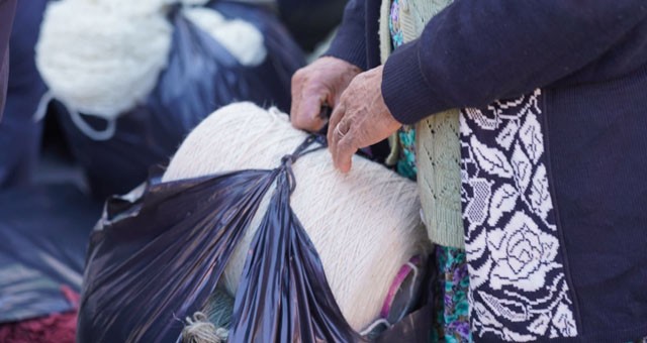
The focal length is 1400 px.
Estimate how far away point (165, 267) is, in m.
1.548
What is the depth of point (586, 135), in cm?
136.8
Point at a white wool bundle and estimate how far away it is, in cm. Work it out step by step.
Pixel: (320, 202)
Edges: (201, 123), (401, 264)
Span in the image = √((401 − 201)² + (264 − 123)²) = 245 px
Actual span ≈ 27.0 cm
Depth = focal length × actual span / span in the image = 1400 × 27.0 / 245 = 154.3 cm
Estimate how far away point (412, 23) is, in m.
1.479
